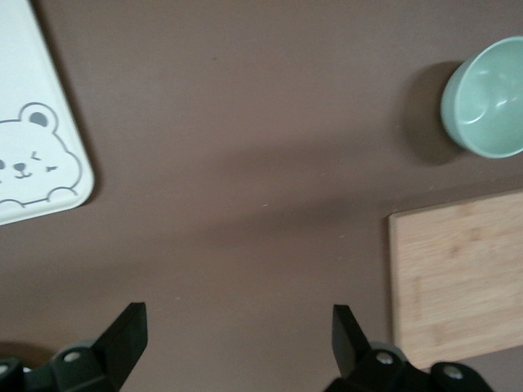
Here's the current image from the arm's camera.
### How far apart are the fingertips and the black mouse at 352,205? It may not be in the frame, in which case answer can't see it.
can't see it

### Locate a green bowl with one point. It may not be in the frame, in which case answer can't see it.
485,99

